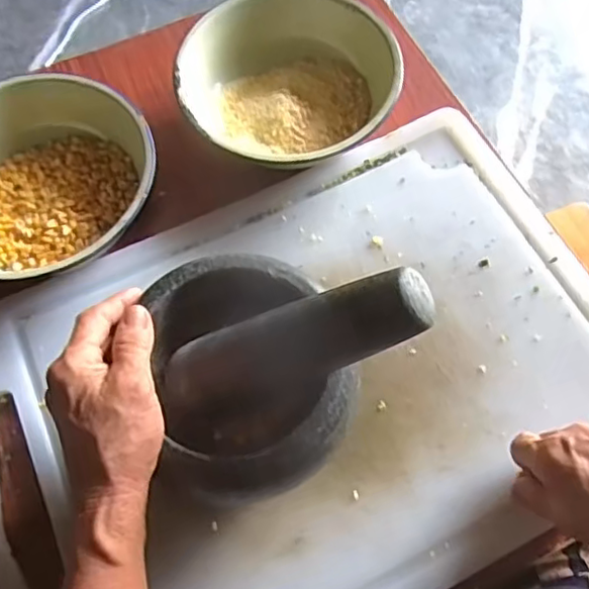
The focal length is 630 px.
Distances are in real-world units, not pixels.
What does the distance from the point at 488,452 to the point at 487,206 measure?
203mm

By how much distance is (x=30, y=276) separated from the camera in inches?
19.05

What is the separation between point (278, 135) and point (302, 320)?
10.68 inches

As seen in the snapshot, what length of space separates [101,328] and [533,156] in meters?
0.99

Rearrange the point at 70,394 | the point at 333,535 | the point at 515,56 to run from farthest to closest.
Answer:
the point at 515,56
the point at 333,535
the point at 70,394

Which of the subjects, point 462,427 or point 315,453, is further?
point 462,427

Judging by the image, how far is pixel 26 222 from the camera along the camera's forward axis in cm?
53.2

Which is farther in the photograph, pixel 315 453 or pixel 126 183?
pixel 126 183

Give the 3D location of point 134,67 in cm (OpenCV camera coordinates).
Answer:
(-15.7, -22.3, 61.3)

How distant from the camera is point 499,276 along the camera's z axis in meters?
0.50

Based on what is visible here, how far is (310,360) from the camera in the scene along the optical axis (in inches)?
13.66

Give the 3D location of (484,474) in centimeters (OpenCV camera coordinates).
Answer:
(13.2, 12.5, 44.1)

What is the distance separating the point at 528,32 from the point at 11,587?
1285mm

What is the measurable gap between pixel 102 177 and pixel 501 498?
0.41m

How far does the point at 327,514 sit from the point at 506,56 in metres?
1.10

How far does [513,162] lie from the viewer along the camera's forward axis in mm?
1146

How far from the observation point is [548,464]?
378mm

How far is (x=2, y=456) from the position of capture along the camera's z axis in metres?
0.46

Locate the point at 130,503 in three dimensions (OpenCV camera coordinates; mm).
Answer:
(-82, 105, 320)

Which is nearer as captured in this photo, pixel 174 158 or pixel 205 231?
pixel 205 231

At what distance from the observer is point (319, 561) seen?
0.42m

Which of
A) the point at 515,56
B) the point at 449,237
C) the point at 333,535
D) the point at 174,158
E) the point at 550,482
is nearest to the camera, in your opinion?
the point at 550,482

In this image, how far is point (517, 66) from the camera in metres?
1.23
